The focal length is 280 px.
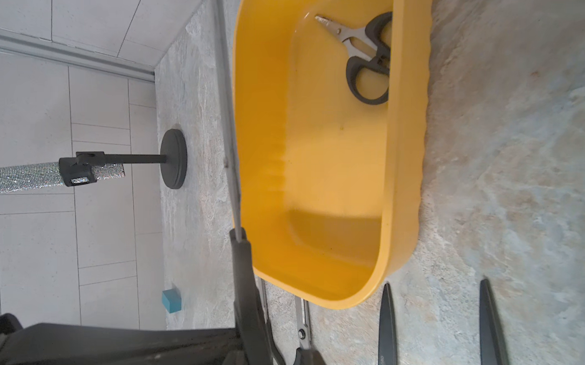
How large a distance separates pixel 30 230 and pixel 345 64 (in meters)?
0.720

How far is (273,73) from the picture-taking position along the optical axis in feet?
0.975

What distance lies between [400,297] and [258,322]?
0.167m

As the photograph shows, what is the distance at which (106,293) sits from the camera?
0.649m

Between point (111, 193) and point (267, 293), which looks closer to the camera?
point (267, 293)

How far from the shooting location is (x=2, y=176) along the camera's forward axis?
437 mm

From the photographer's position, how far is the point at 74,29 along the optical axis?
56.5 cm

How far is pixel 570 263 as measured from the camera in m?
0.156

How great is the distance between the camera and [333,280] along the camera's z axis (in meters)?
0.220

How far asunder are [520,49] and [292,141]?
0.191 meters

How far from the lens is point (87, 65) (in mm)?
654

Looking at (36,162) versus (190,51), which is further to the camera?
(36,162)

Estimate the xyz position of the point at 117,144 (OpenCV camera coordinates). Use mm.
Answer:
(-446, -88, 691)

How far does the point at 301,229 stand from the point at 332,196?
0.168ft

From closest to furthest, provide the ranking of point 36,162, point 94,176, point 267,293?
point 267,293 → point 94,176 → point 36,162

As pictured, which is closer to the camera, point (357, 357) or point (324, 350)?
point (357, 357)

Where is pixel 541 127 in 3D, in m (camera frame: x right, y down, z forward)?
(0.135, -0.027, 0.166)

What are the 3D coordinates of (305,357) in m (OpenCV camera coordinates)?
(0.004, 0.052, 0.087)

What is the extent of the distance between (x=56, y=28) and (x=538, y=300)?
2.672ft

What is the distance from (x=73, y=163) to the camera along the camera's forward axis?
1.556 feet

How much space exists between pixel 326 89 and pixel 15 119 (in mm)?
698

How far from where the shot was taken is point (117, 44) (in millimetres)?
621

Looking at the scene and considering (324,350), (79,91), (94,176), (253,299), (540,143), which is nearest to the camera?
(253,299)
